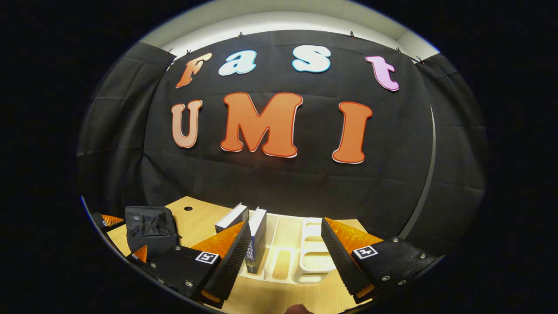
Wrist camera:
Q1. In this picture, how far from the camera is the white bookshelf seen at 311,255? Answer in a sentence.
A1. The camera is 10.8 inches from the white bookshelf seen at 311,255.

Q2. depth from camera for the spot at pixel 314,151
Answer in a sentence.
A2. It's about 22.5 inches away.

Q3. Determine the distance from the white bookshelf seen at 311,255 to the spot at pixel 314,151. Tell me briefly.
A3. Straight line: 17.4 inches.

